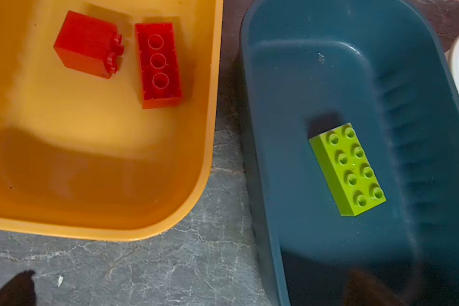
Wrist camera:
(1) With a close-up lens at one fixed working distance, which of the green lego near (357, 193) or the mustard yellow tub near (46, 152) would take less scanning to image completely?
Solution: The green lego.
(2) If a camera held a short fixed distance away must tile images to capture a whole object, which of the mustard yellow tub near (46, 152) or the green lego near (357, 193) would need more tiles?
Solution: The mustard yellow tub.
